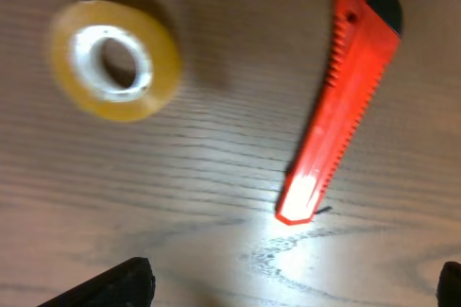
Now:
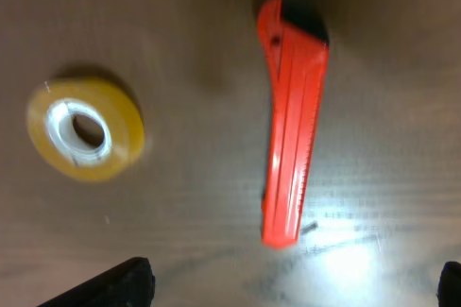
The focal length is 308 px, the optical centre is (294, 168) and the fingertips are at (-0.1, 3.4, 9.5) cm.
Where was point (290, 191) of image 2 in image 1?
[320, 171]
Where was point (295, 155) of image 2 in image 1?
[336, 138]
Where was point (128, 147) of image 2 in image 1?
[157, 94]
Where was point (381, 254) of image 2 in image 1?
[380, 245]
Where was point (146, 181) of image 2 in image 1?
[167, 134]
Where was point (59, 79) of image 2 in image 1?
[99, 1]
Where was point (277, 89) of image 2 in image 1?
[340, 66]
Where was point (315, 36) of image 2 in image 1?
[388, 24]
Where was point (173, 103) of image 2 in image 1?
[218, 53]
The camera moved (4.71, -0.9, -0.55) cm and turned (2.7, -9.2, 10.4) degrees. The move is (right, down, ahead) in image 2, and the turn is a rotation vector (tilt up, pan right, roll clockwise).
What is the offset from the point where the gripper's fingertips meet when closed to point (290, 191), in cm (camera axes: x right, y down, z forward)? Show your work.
In image 1: (320, 171)
Lens distortion: small
Corrected for the turn = (320, 171) rotated by (-2.7, 9.2, -10.4) degrees = (372, 176)
Parallax in x = 372 - 290 = 82 px
Pixels from centre = 372 - 294 = 78 px
Depth = (focal length * move right - pixels from centre * move ahead) / parallax = (308 * 4.71 - 78 * (-0.55)) / 82 = (1450.68 - (-42.9)) / 82 = 1493.58 / 82 = 18.2 cm
Right of the camera = (x - centre x) * depth / focal length = (290 - 294) * 18.2 / 308 = -0.2 cm
Down from the camera = (y - centre y) * depth / focal length = (191 - 168) * 18.2 / 308 = 1.4 cm
From the fingertips = (right, down, depth) - fingertips = (-0.2, 1.4, 18.2) - (-0.1, 3.4, 9.5) = (-0.1, -2.0, 8.7) cm
Would closing now pinch that exact spot? no
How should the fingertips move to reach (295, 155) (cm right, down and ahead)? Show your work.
In image 1: (336, 138)
Lens distortion: small
Corrected for the turn = (336, 138) rotated by (-2.7, 9.2, -10.4) degrees = (382, 140)
Parallax in x = 382 - 295 = 87 px
Pixels from centre = 382 - 294 = 88 px
Depth = (focal length * move right - pixels from centre * move ahead) / parallax = (308 * 4.71 - 88 * (-0.55)) / 87 = (1450.68 - (-48.4)) / 87 = 1499.08 / 87 = 17.2 cm
Right of the camera = (x - centre x) * depth / focal length = (295 - 294) * 17.2 / 308 = 0.1 cm
Down from the camera = (y - centre y) * depth / focal length = (155 - 168) * 17.2 / 308 = -0.7 cm
From the fingertips = (right, down, depth) - fingertips = (0.1, -0.7, 17.2) - (-0.1, 3.4, 9.5) = (0.2, -4.1, 7.7) cm
Would closing now pinch that exact spot? no
